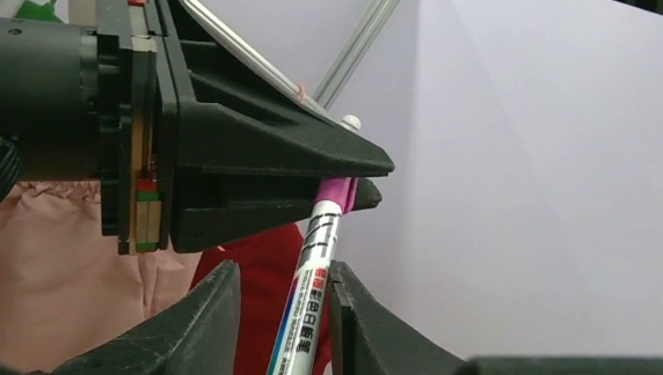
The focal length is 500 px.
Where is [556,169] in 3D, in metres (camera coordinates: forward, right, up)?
(0.762, 0.335, 0.026)

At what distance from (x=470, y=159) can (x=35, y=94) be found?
746mm

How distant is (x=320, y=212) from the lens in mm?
164

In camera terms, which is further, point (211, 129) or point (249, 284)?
point (249, 284)

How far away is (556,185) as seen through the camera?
0.756 meters

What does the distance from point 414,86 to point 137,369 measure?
876 millimetres

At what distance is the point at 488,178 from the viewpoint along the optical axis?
803 mm

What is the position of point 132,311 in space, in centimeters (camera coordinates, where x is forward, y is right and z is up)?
(43.2, -17.9, -11.2)

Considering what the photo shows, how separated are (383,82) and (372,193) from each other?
76.5 centimetres

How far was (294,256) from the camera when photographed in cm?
54.7

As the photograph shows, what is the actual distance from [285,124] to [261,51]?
692 mm

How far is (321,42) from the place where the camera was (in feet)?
2.967

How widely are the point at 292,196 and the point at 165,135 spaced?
53 mm

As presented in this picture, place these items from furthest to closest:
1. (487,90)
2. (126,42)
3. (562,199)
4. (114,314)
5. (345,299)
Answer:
(487,90), (562,199), (114,314), (126,42), (345,299)

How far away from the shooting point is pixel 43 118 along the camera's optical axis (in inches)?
5.96

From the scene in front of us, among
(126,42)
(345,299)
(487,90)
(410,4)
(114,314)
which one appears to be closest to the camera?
(345,299)

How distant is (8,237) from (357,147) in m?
0.333

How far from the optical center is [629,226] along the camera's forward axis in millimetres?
702

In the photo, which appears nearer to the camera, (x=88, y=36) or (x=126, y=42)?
(x=126, y=42)

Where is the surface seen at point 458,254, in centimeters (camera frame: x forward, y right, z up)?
(79.4, 19.9, -10.6)

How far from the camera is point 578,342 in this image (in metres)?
0.693

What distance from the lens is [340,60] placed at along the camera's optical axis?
93.7cm

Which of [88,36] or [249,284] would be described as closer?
[88,36]
